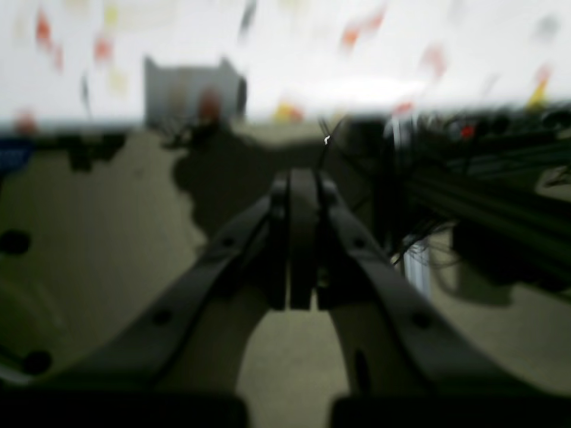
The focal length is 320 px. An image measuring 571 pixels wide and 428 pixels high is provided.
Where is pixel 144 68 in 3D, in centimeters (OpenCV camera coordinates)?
(-5.8, -6.0, 13.6)

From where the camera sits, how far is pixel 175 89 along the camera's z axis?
5.38 inches

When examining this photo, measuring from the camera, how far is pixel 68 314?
72.5 centimetres

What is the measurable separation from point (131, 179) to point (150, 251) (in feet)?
0.492

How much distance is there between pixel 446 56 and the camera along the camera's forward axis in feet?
0.427

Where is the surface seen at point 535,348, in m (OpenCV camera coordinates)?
(0.581, 0.313, 0.713)

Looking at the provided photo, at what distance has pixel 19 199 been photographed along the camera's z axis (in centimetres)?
68.0

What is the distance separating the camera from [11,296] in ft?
2.385

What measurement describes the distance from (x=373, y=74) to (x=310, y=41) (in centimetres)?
2.9

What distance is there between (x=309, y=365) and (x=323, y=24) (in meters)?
0.790

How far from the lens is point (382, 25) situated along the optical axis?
127 millimetres

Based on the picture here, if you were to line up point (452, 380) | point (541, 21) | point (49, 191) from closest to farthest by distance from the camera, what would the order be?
1. point (452, 380)
2. point (541, 21)
3. point (49, 191)

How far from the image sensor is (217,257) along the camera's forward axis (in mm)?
83

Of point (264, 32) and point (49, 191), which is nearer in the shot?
point (264, 32)

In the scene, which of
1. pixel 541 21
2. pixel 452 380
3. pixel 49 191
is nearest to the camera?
pixel 452 380

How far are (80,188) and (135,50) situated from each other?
63.3 centimetres

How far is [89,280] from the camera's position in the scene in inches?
27.71

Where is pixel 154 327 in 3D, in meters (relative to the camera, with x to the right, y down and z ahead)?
(-0.025, 0.022, 0.063)

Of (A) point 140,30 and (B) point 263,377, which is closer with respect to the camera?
(A) point 140,30

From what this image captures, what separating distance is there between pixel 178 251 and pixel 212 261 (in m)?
0.629

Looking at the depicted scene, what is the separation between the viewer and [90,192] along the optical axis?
664 millimetres

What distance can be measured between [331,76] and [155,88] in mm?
73

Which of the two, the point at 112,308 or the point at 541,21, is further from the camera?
the point at 112,308
